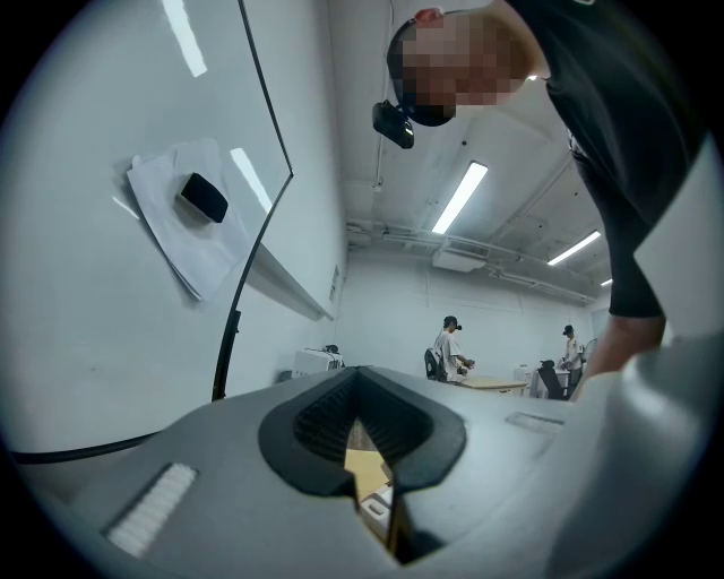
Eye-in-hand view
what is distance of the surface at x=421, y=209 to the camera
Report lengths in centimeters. roughly 274 centimeters
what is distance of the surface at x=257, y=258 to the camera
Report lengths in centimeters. roughly 90 centimeters
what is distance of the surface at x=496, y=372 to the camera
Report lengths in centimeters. roughly 289 centimeters
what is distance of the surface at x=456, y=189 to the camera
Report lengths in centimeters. roughly 174 centimeters
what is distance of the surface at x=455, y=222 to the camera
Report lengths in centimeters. roughly 286 centimeters
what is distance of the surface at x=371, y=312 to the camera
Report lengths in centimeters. roughly 327 centimeters
